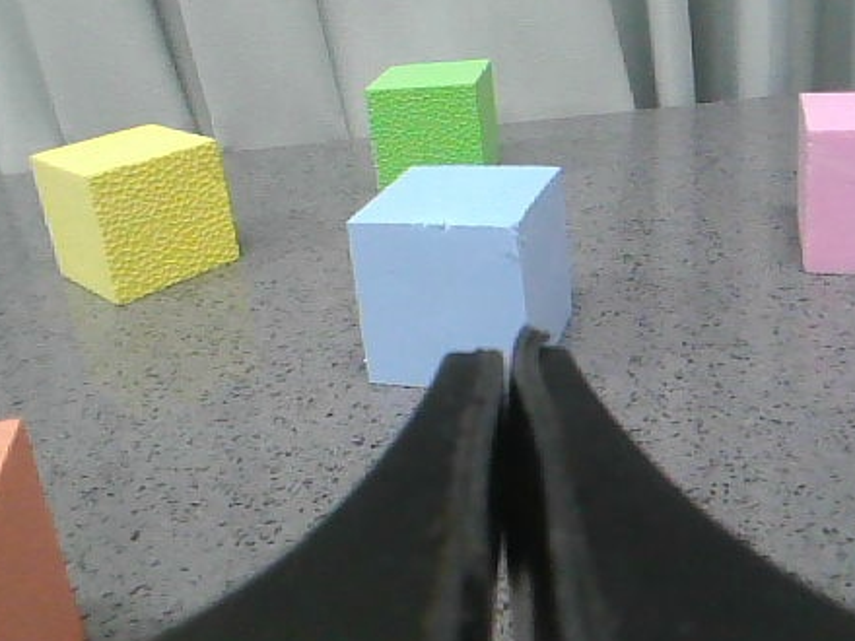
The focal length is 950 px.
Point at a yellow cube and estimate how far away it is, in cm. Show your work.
Pixel: (135, 199)
Opposite edges: (52, 235), (226, 189)
Span in the image = √((226 - 52)² + (235 - 189)²) = 180 px
Real span ≈ 8.2 cm
Depth = focal length · real span / span in the image = 950 · 8.2 / 180 = 43.3 cm
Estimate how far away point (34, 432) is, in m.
0.321
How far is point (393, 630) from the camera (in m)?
0.061
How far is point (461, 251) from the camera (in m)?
0.302
